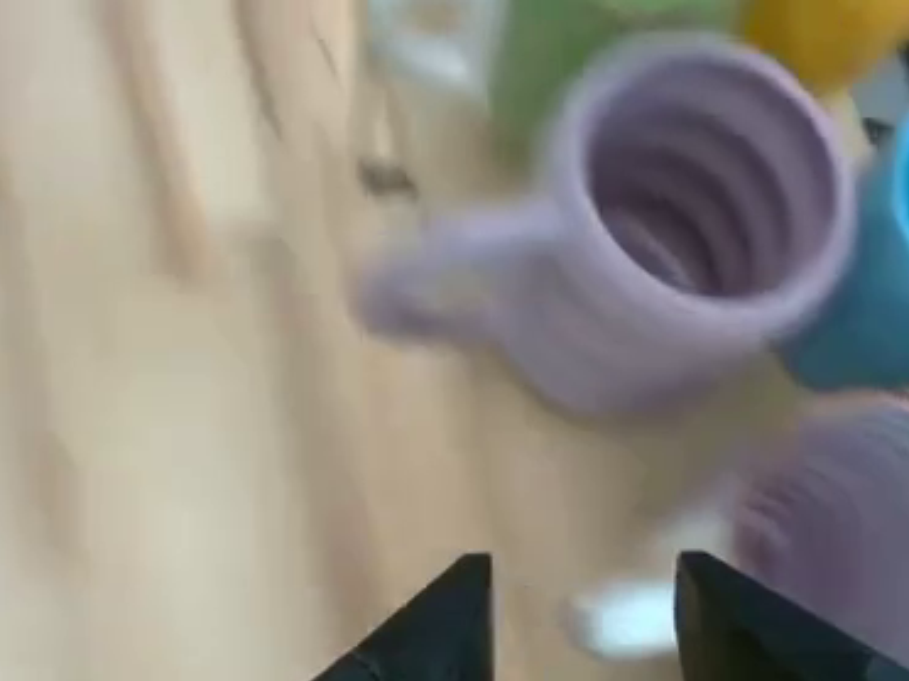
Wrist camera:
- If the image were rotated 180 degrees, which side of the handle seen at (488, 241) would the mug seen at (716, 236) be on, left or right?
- left
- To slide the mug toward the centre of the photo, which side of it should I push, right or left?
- right
